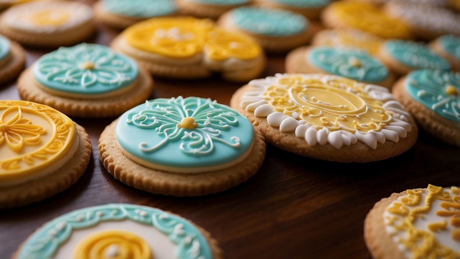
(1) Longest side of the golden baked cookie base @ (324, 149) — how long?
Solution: 80 mm.
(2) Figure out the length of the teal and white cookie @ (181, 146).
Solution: 68 mm.
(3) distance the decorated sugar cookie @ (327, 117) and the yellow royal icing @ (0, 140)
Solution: 141 mm.
